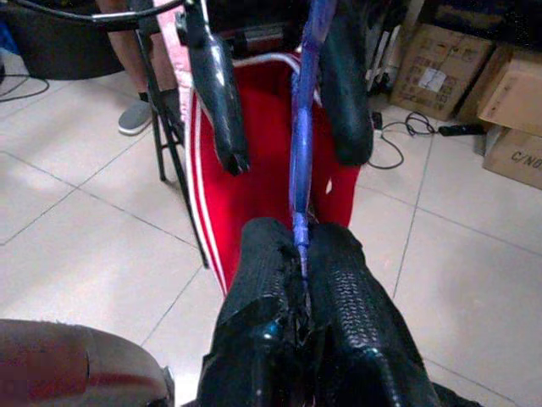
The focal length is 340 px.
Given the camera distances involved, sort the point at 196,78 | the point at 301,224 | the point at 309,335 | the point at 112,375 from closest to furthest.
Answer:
the point at 309,335, the point at 301,224, the point at 196,78, the point at 112,375

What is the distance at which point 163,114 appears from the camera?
0.927 metres

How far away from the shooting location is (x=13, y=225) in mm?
1045

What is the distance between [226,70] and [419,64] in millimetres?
1590

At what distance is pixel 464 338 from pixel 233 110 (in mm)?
1023

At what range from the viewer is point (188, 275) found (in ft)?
3.206

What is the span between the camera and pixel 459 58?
1386mm

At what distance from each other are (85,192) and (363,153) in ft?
4.047

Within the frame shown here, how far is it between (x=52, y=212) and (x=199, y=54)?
116.8cm

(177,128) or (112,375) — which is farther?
(177,128)

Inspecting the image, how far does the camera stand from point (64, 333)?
313 millimetres

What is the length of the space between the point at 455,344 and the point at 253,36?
3.296 ft

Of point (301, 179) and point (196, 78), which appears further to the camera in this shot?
point (196, 78)

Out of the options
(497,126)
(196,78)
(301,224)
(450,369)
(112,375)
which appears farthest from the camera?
(497,126)

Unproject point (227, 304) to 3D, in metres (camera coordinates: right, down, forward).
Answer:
(-0.008, 0.019, 0.063)

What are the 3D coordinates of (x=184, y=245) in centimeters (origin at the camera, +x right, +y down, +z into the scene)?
(-26.4, 13.4, 104.0)

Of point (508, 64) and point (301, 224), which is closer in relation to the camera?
point (301, 224)

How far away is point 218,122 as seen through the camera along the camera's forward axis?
0.123 meters

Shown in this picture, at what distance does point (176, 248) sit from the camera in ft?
3.384

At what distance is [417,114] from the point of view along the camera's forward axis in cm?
157.4

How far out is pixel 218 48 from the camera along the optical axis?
0.444ft

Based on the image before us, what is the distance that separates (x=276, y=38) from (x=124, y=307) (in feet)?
3.053

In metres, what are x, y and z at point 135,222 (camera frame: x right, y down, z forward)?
(-0.429, 0.067, 1.084)
